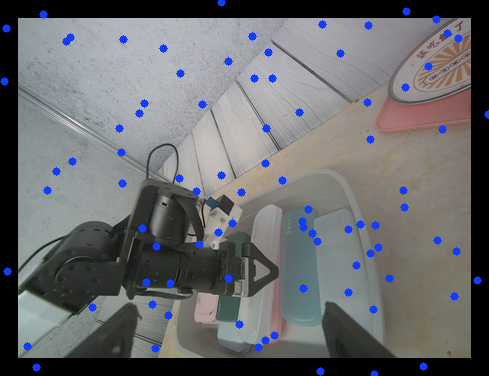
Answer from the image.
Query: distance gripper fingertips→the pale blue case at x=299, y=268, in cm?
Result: 30.0 cm
